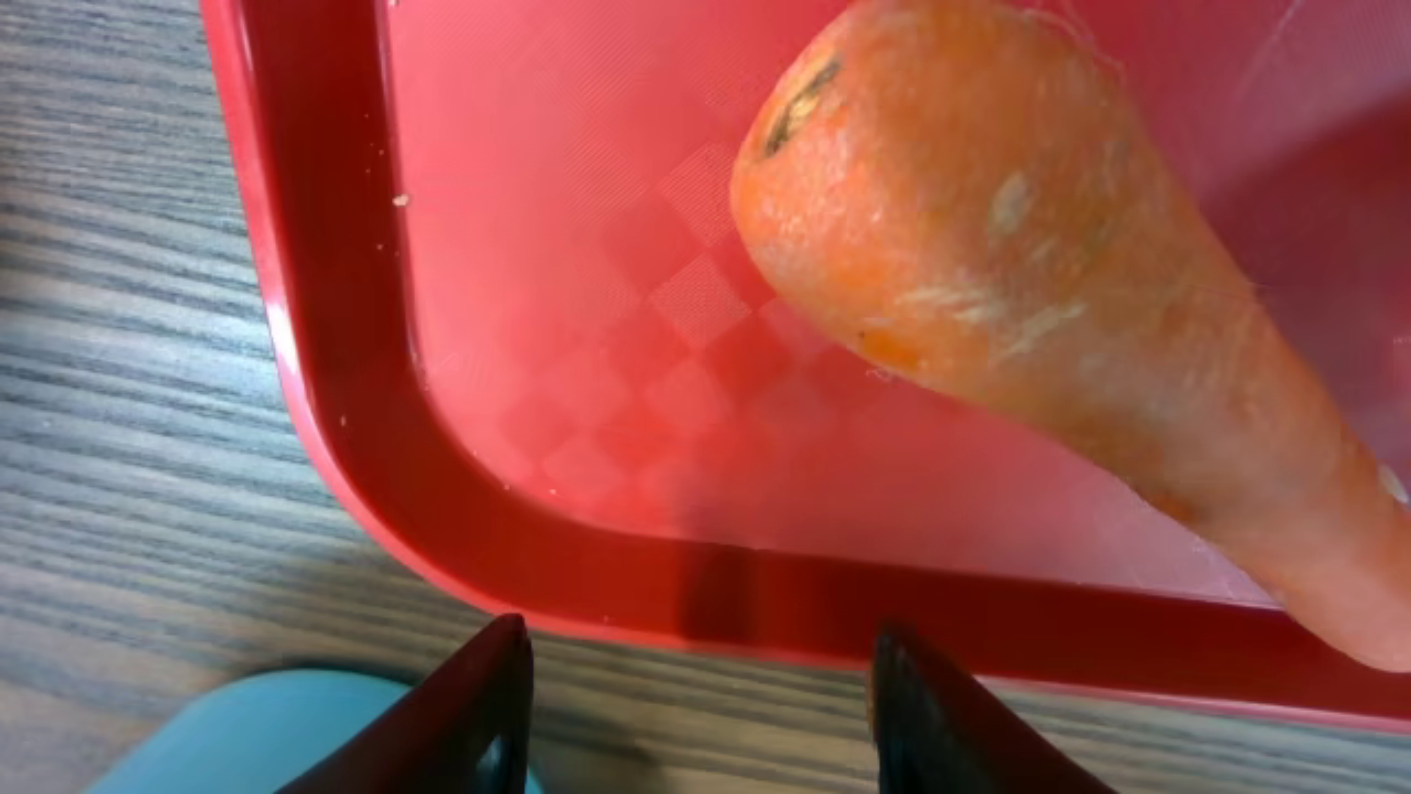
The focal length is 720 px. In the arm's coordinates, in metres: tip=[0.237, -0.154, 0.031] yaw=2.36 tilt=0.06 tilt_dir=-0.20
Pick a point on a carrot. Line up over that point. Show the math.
Carrot: at (966, 217)
Going straight down, the gripper lands at: (713, 478)
Offset right in the image ≈ 0.025 m
Offset up in the image ≈ 0.059 m
Image right, in the arm's axes = (cos(yaw), sin(yaw)) = (cos(2.36), sin(2.36)) = (-0.710, 0.704)
Image up, in the arm's axes = (-sin(yaw), cos(yaw)) = (-0.704, -0.710)
Move = offset right * image right + offset up * image up = 0.025 * (-0.710, 0.704) + 0.059 * (-0.704, -0.710) = (-0.059, -0.024) m
Target = tip + move = (0.237, -0.154) + (-0.059, -0.024) = (0.178, -0.178) m
Distance to move = sqrt((-0.059)^2 + (-0.024)^2) = 0.064 m
Lined up already (within 0.02 m)? 0.064 >= 0.02, so no
